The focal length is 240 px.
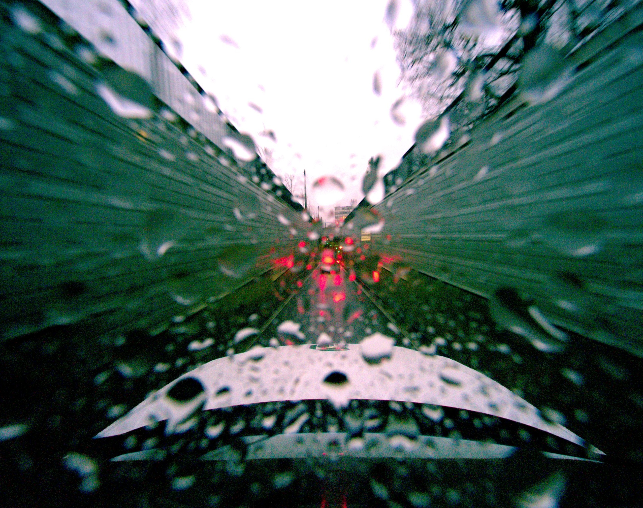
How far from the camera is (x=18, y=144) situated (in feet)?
5.42

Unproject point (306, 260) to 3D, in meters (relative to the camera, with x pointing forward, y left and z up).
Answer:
(22.27, 1.83, -0.69)

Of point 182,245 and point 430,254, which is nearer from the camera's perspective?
point 182,245

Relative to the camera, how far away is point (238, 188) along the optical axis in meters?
5.80

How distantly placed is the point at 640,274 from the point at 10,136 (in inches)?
196

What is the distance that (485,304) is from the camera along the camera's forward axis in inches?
165

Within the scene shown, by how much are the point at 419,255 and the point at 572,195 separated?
463 cm

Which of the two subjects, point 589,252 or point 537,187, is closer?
point 589,252

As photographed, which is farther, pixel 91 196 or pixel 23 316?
pixel 91 196

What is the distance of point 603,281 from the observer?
236 centimetres

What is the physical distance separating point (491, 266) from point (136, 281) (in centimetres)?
506

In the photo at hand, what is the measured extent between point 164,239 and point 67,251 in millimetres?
1170

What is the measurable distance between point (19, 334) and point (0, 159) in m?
1.14

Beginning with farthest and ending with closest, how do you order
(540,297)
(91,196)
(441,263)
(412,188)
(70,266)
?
(412,188) > (441,263) > (540,297) > (91,196) > (70,266)

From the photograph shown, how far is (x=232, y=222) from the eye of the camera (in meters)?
5.39

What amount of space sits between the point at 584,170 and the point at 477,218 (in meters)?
1.84

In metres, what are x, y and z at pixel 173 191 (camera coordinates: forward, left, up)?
(3.31, 2.10, 0.84)

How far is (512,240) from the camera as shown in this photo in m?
3.53

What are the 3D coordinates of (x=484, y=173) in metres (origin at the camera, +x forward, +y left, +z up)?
(4.09, -2.69, 1.34)

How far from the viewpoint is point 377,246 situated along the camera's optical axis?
1507cm

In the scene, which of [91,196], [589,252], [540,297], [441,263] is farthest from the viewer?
[441,263]

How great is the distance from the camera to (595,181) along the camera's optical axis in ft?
7.89

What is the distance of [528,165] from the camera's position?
10.6 feet
